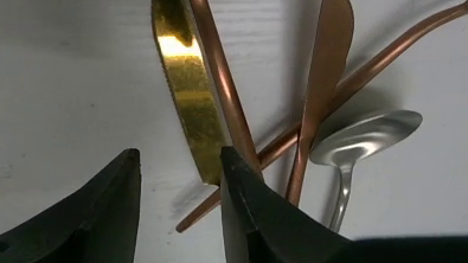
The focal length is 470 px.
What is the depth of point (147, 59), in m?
0.18
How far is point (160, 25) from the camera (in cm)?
16.7
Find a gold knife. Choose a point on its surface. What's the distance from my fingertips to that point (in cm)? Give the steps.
Where the fingertips would meet: at (180, 157), depth ≈ 14.9 cm
Gold knife: at (174, 33), depth ≈ 16.8 cm
Forward = object depth − fingertip depth = 16.8 − 14.9 = 1.9 cm
Right of the fingertips ≈ -0.3 cm
Down from the fingertips ≈ -4.2 cm
Straight-line distance = √(forward² + right² + down²) = √(1.9² + (-0.3)² + (-4.2)²) = 4.6 cm
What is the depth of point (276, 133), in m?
0.21
